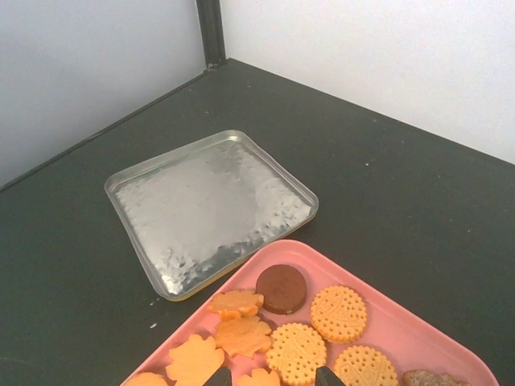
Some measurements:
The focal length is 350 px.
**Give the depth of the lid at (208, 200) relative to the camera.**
388 mm.

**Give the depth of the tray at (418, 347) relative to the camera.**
276 mm.

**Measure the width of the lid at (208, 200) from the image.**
186 mm.

